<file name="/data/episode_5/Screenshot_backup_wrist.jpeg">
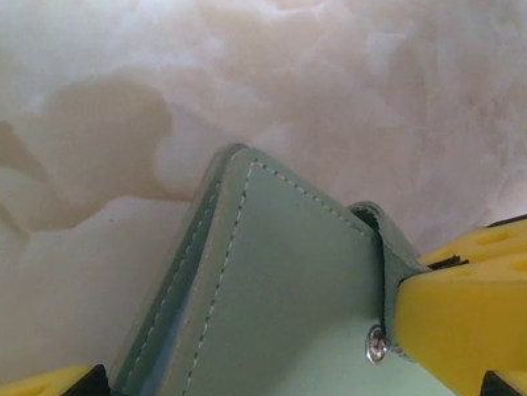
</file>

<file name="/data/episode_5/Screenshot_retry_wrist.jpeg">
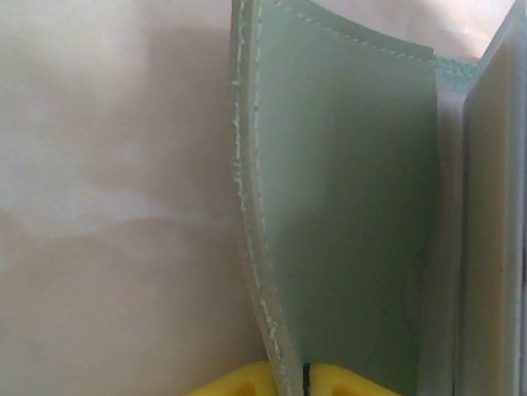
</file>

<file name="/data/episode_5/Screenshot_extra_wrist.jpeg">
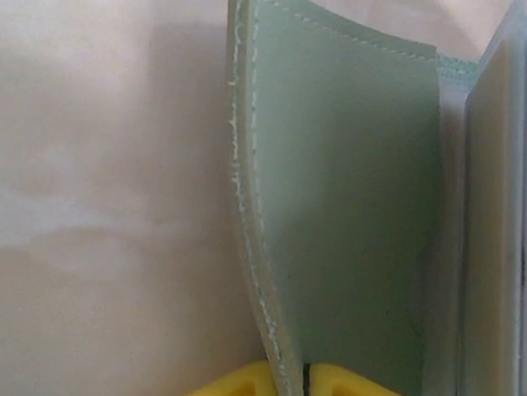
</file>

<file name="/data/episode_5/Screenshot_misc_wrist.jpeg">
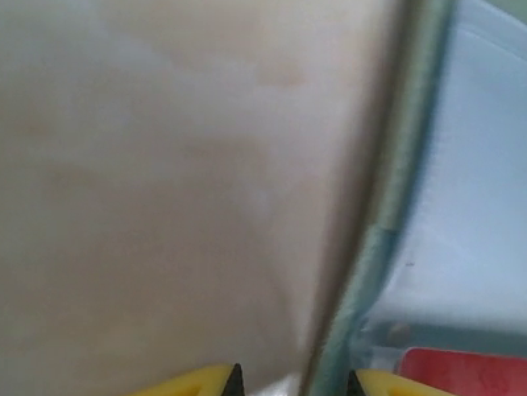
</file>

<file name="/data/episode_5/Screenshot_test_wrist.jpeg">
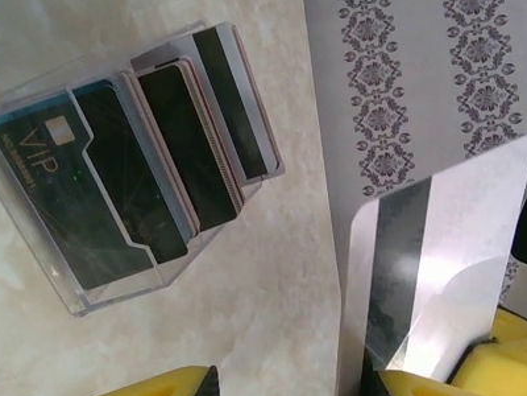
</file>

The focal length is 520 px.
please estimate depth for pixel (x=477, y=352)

11.5 cm

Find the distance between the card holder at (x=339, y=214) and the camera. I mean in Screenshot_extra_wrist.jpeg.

9.0 cm

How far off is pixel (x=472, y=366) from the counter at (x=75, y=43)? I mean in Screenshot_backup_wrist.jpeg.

9.7 cm

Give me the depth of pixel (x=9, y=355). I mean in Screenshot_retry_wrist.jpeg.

7.7 cm

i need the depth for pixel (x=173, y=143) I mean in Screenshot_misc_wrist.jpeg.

8.5 cm

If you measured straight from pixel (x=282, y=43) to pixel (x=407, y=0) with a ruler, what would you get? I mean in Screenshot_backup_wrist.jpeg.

5.9 cm

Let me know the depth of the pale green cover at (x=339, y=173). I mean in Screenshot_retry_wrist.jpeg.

9.1 cm

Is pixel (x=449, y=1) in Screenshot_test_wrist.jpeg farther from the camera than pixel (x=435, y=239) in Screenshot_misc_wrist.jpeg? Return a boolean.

true

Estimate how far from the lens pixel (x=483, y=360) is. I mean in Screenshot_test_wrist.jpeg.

11.4 cm

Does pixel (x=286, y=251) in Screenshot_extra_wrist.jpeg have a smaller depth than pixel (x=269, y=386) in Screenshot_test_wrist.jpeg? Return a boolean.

true

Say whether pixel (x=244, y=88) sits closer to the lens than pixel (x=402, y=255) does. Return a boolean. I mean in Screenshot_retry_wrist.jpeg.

true

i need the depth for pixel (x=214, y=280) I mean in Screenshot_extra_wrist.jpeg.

9.0 cm

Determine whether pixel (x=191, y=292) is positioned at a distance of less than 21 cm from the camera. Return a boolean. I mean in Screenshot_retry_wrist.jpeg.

true

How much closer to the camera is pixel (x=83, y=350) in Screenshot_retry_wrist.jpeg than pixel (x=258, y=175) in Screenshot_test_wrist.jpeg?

21.1 cm

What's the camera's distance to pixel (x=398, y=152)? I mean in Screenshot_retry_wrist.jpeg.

10.2 cm

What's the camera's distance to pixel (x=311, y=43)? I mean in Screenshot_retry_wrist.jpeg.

8.5 cm

